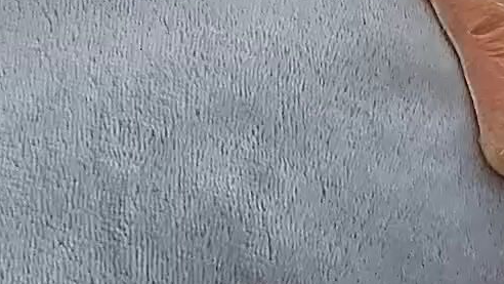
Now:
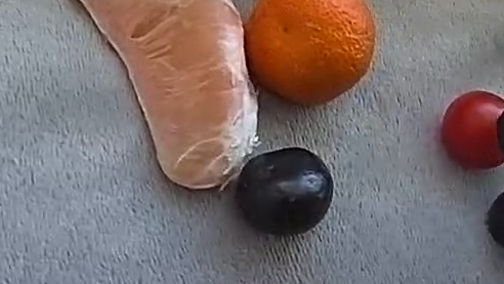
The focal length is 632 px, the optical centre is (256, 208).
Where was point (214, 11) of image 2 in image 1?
out of view
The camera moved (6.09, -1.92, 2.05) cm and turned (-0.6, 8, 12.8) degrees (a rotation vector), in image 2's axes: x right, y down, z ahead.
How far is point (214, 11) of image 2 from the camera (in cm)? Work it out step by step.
In image 1: out of view, so can't triangulate
Depth by eye ≈ 15.9 cm
